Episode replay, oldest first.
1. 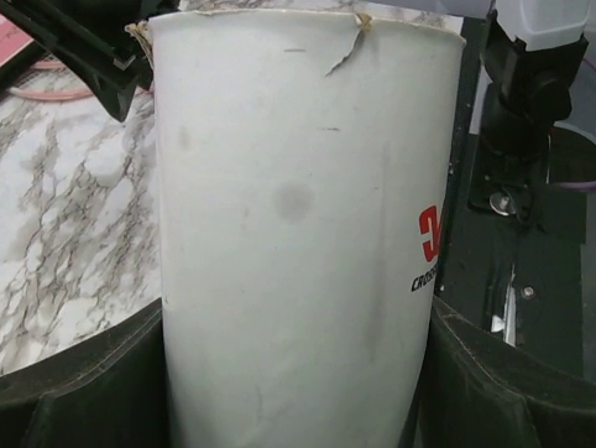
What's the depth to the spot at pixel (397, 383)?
3.8 inches.

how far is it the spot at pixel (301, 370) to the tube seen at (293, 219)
1.1 inches.

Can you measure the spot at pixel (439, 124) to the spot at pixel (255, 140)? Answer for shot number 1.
1.4 inches.

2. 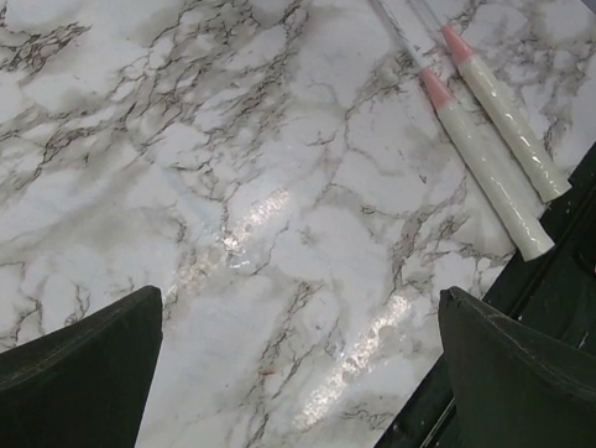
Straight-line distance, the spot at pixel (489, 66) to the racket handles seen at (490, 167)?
5.7 inches.

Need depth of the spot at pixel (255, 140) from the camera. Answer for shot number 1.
3.1 inches.

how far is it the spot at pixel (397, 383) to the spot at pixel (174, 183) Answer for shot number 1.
2.3 inches.

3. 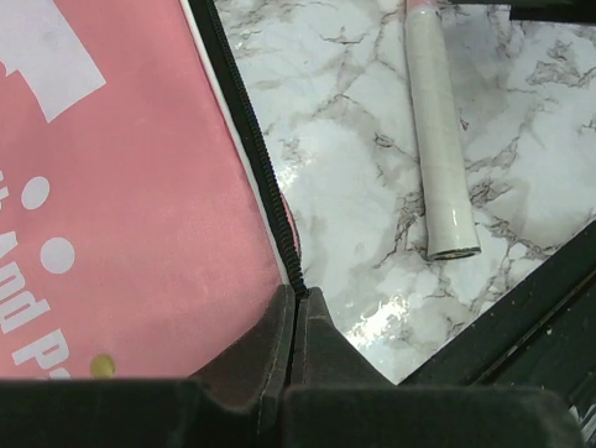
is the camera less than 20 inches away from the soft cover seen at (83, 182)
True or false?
True.

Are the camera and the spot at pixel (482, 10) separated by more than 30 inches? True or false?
False.

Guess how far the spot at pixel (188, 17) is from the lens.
7.0 inches.

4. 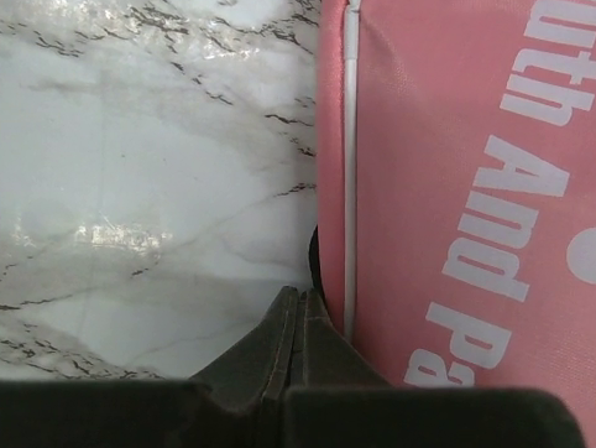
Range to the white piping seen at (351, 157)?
5.2 inches.

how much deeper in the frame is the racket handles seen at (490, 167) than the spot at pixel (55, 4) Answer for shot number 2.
2.3 inches.

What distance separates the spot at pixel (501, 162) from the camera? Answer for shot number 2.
18.6 inches.

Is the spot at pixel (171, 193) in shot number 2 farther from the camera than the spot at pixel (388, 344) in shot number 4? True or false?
True.

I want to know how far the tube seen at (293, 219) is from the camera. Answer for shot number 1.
3.2 inches.

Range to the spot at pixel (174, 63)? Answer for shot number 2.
15.7 inches.

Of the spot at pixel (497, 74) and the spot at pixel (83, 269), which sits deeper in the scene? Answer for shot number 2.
The spot at pixel (497, 74).

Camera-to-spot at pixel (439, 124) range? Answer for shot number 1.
3.5 inches.

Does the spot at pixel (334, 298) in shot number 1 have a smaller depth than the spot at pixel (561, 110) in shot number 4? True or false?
True.

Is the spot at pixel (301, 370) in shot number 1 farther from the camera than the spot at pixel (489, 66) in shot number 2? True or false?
False.

